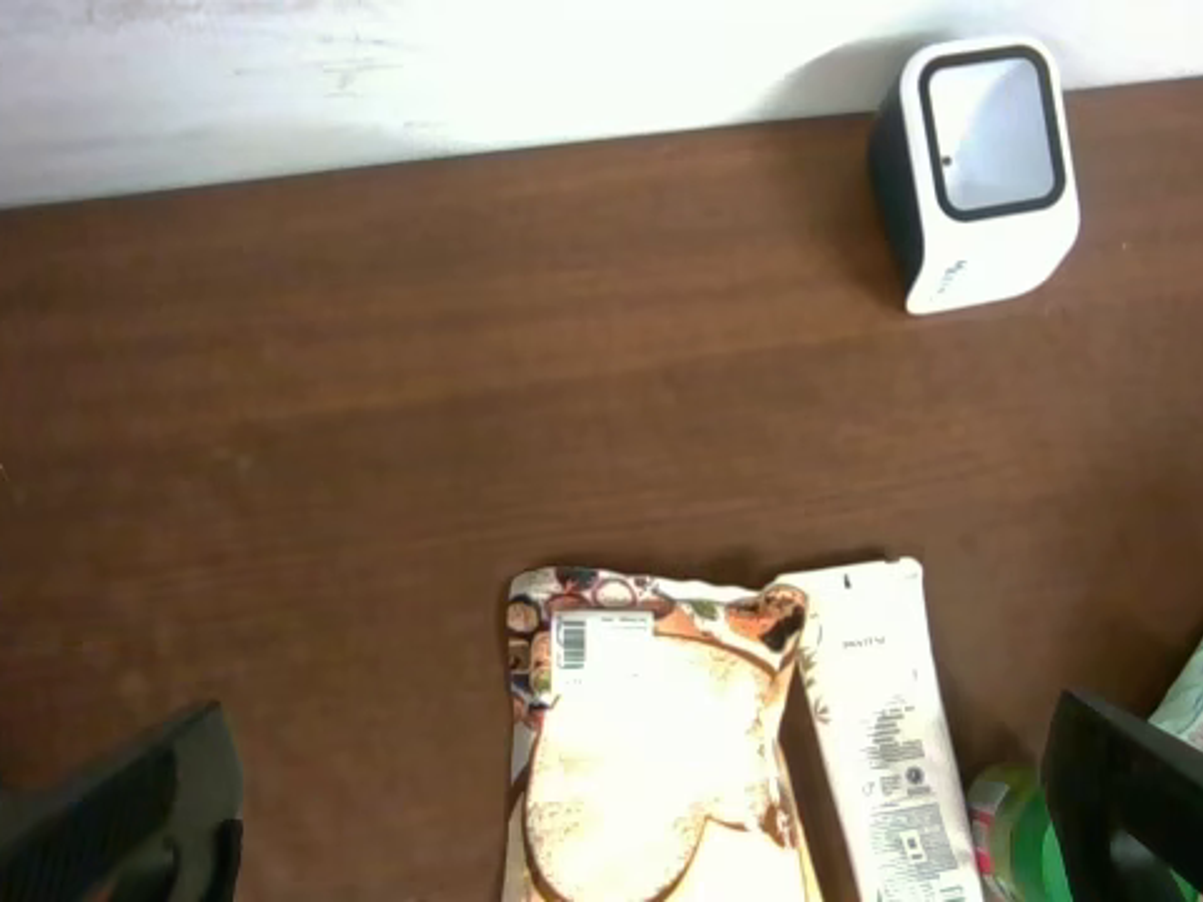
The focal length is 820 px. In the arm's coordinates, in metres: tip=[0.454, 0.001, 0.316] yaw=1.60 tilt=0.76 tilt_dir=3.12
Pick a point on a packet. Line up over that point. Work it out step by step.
Packet: at (652, 660)
Spot straight below the gripper: (612, 715)
Gap right in the picture ≈ 0.019 m
Gap up in the picture ≈ 0.026 m
Picture right, in the arm's axes = (cos(yaw), sin(yaw)) = (cos(1.60), sin(1.60)) = (-0.029, 1.000)
Picture up, in the arm's axes = (-sin(yaw), cos(yaw)) = (-1.000, -0.029)
Move = gap right * picture right + gap up * picture up = 0.019 * (-0.029, 1.000) + 0.026 * (-1.000, -0.029) = (-0.027, 0.018) m
Target = tip + move = (0.454, 0.001) + (-0.027, 0.018) = (0.427, 0.019) m
Distance to move = sqrt((-0.027)^2 + 0.018^2) = 0.032 m
Lined up to begin with (within 0.02 m)? 0.032 >= 0.02, so no
